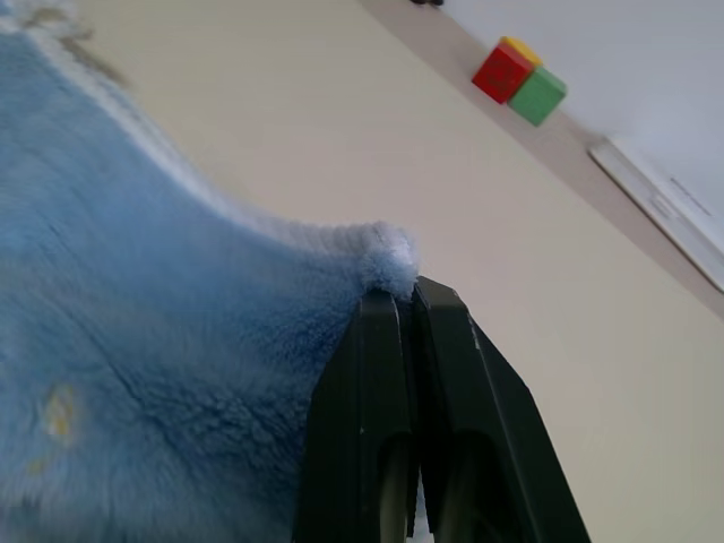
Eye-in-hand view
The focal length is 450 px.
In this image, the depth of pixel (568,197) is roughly 37 cm.
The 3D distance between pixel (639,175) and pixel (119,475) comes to 50 cm.
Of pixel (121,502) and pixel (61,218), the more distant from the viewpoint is pixel (61,218).
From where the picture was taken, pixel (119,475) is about 8 cm away.
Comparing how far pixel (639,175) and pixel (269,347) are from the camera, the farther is pixel (639,175).
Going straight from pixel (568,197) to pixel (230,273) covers 33 cm.
